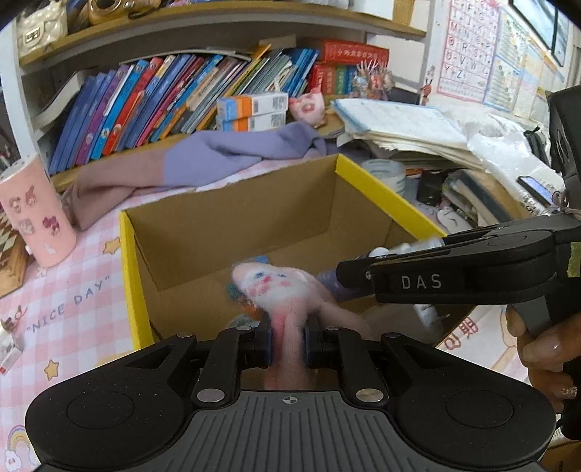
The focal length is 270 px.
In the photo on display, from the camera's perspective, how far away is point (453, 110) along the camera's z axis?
94.4 cm

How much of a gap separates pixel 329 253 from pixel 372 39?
2.668ft

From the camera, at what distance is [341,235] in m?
0.34

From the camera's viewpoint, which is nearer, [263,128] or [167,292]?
[167,292]

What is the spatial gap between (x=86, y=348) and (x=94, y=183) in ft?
0.99

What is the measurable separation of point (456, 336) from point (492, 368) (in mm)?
66

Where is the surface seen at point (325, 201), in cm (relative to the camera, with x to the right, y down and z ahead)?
(4.1, -6.0, 32.6)

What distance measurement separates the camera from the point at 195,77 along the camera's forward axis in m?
0.46

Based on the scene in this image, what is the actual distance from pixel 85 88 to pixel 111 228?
324 millimetres

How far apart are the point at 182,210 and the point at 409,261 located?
0.677ft

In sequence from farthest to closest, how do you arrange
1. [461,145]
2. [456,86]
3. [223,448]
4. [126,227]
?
[456,86] > [461,145] > [126,227] > [223,448]

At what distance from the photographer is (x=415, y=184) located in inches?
18.23

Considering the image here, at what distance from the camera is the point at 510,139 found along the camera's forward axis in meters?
0.45

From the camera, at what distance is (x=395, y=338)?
0.09 m

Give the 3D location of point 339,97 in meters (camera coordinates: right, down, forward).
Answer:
(0.131, -0.418, 0.650)

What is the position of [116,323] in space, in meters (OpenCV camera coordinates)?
(-0.199, 0.083, 0.254)

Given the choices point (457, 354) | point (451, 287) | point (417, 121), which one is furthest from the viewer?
point (417, 121)

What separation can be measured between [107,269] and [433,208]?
0.53 m

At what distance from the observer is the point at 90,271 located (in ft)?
0.99

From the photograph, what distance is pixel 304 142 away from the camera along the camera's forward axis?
54.5 cm

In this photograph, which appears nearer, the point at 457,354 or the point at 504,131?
the point at 457,354

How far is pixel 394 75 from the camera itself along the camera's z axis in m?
0.64

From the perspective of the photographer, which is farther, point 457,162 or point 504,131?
point 504,131
